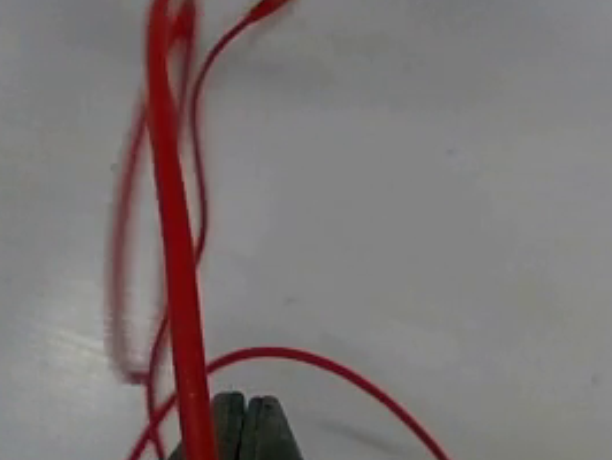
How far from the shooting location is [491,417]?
1.118ft

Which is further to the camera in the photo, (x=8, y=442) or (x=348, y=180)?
(x=348, y=180)

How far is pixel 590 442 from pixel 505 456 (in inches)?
1.34

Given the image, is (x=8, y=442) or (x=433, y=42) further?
(x=433, y=42)

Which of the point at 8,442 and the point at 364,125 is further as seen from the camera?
the point at 364,125

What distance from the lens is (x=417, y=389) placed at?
34.1 cm

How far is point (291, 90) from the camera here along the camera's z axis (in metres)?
0.367

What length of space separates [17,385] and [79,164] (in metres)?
0.088

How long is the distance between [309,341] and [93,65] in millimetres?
139

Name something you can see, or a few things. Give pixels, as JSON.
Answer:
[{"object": "cable", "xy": [180, 219]}]

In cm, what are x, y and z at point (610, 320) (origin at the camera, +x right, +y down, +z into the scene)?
(11.9, 3.6, 35.5)

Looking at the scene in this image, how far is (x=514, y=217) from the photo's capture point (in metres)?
0.363

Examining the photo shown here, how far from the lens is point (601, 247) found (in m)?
0.363

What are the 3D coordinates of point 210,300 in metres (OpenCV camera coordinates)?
(-0.036, 0.027, 0.342)

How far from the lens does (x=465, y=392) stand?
342mm

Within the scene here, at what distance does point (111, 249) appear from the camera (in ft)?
1.127

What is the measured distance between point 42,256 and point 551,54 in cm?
22.1

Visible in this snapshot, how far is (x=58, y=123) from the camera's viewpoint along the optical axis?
35.4 cm
